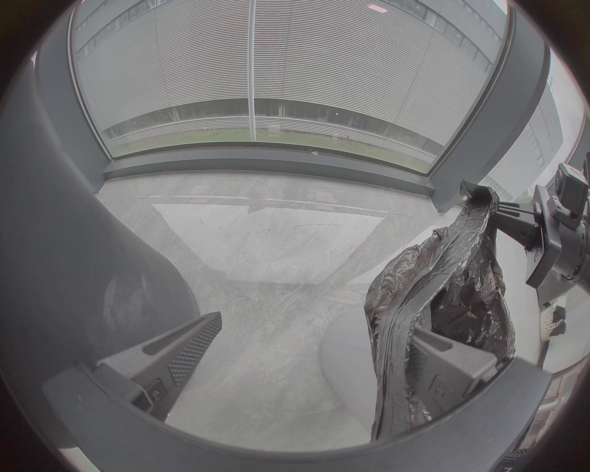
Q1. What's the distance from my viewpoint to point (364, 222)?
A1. Roughly 41.4 centimetres from the viewpoint.

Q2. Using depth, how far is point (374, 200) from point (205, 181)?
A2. My estimate is 52.3 centimetres.

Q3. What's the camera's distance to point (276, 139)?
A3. About 45.1 centimetres.

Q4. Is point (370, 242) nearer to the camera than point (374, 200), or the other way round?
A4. Point (370, 242), by the look of it.

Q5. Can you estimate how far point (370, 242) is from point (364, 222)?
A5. I'd say 6.1 centimetres.

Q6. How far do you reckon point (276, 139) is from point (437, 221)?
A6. That's roughly 64.4 centimetres.

